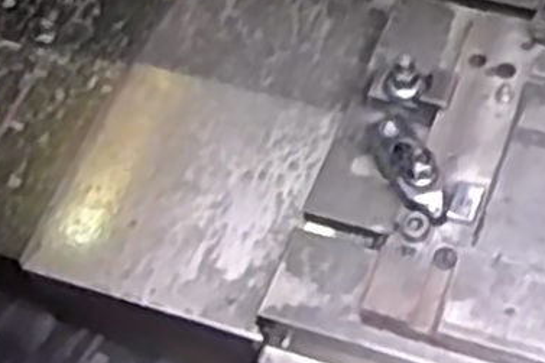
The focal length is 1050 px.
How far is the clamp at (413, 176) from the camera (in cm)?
89.9
